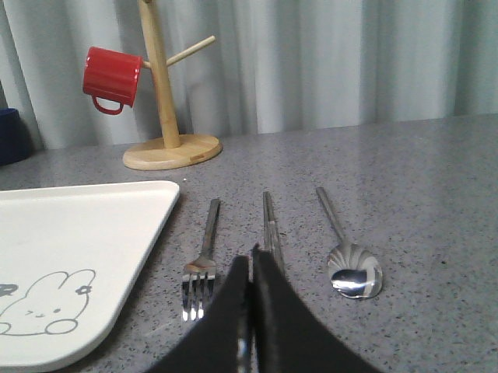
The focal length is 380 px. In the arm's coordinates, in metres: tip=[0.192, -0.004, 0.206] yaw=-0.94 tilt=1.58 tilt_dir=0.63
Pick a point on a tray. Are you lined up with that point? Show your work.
Tray: at (76, 244)
Going straight down, the gripper lands: below the picture
Gap right in the picture ≈ -0.172 m
Gap up in the picture ≈ 0.210 m
Picture right, in the arm's axes = (cos(yaw), sin(yaw)) = (cos(-0.94), sin(-0.94)) = (0.590, -0.808)
Picture up, in the arm's axes = (-sin(yaw), cos(yaw)) = (0.808, 0.590)
Move = gap right × picture right + gap up × picture up = -0.172 × (0.590, -0.808) + 0.210 × (0.808, 0.590) = (0.068, 0.263) m
Target = tip + move = (0.192, -0.004) + (0.068, 0.263) = (0.260, 0.259) m
Distance to move = √(0.068² + 0.263²) = 0.272 m
Lined up (within 0.02 m)? 0.272 ≥ 0.02, so no
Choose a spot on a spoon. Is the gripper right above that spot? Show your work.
Spoon: at (355, 271)
Going straight down, the gripper lands: below the picture
Gap right in the picture ≈ 0.061 m
Gap up in the picture ≈ 0.133 m
Picture right, in the arm's axes = (cos(yaw), sin(yaw)) = (cos(-0.94), sin(-0.94)) = (0.590, -0.808)
Picture up, in the arm's axes = (-sin(yaw), cos(yaw)) = (0.808, 0.590)
Move = gap right × picture right + gap up × picture up = 0.061 × (0.590, -0.808) + 0.133 × (0.808, 0.590) = (0.143, 0.029) m
Target = tip + move = (0.192, -0.004) + (0.143, 0.029) = (0.335, 0.025) m
Distance to move = √(0.143² + 0.029²) = 0.146 m
Lined up (within 0.02 m)? 0.146 ≥ 0.02, so no
